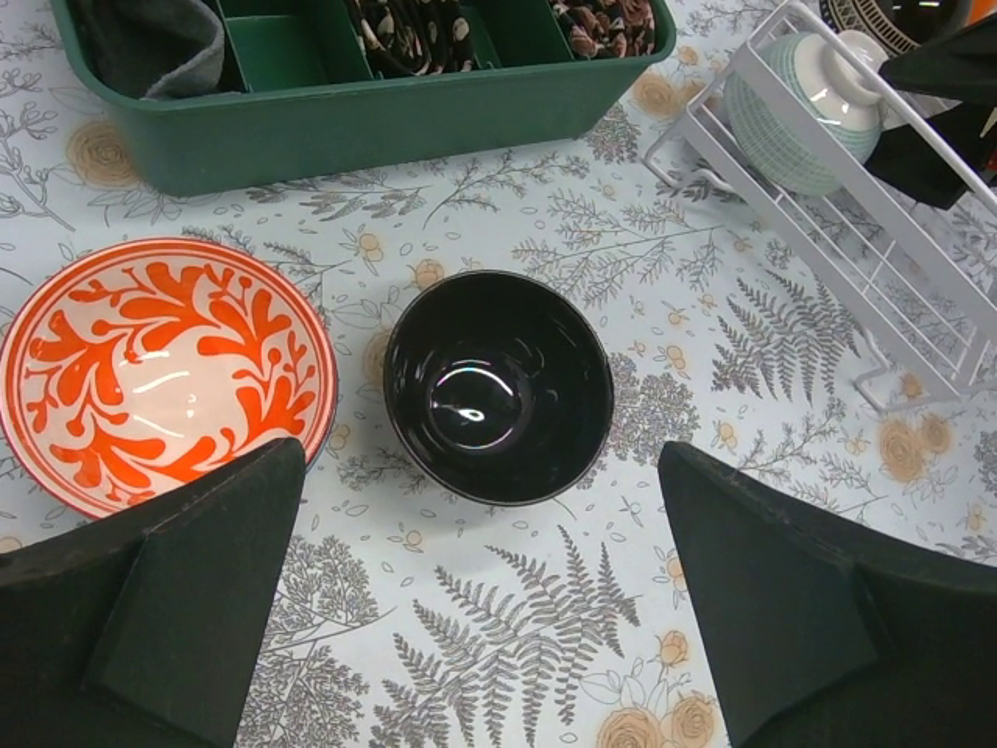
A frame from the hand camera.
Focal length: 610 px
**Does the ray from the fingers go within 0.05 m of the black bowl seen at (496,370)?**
No.

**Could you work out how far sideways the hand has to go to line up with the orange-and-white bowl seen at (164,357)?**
Left: 5.6 in.

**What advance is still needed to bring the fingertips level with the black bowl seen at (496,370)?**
Approx. 5.2 in.

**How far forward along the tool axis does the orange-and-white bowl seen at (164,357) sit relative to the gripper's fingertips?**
Approx. 3.8 in.

